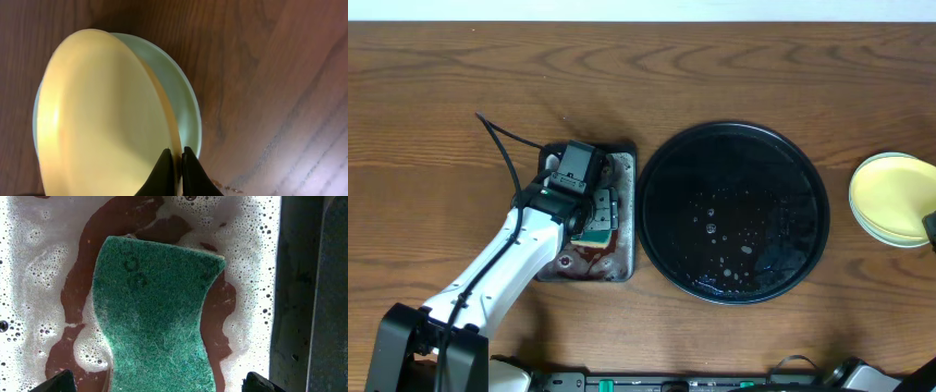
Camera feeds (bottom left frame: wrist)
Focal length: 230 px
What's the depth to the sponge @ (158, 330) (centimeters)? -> I'd estimate 12.2cm.
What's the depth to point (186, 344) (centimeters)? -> I'd estimate 12.7cm.
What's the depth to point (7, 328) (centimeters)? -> I'd estimate 13.1cm.
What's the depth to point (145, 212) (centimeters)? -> I'd estimate 13.8cm.
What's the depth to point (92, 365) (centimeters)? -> I'd estimate 13.9cm.
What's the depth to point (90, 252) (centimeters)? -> I'd estimate 13.6cm.
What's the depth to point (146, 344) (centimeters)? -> 12.3cm or so.
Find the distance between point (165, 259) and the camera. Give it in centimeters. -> 11.7cm.
